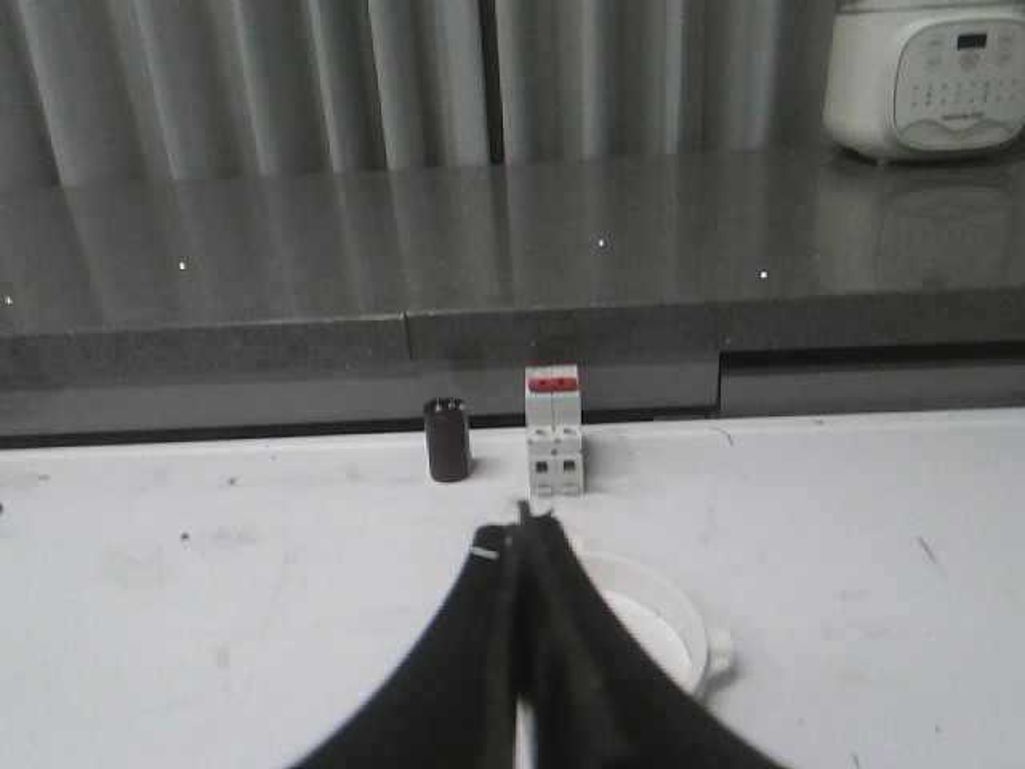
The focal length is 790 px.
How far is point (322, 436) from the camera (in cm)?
61.3
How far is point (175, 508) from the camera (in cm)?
53.2
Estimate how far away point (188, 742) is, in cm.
35.6
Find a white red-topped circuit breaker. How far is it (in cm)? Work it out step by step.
Position in the image: (553, 431)
Opposite edges: (551, 366), (558, 494)
Size in pixels = sqrt((558 - 551)**2 + (494 - 366)**2) = 128 px
Physical size ~ 8.4 cm
Depth = focal length * physical size / size in pixels = 790 * 8.4 / 128 = 51.8 cm
